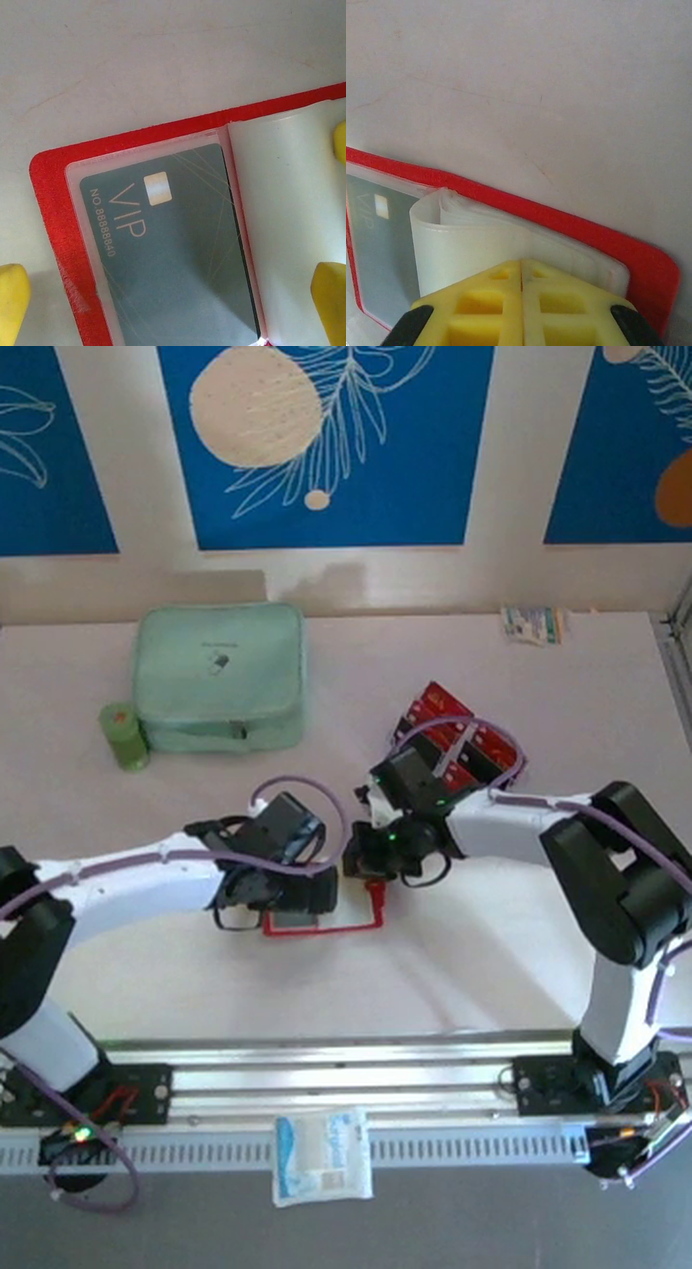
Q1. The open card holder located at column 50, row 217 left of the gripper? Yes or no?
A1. Yes

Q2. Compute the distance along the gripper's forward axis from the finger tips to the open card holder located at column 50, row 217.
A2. 13 mm ahead.

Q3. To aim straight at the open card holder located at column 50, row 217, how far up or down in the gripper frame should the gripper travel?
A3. Go 15 mm up.

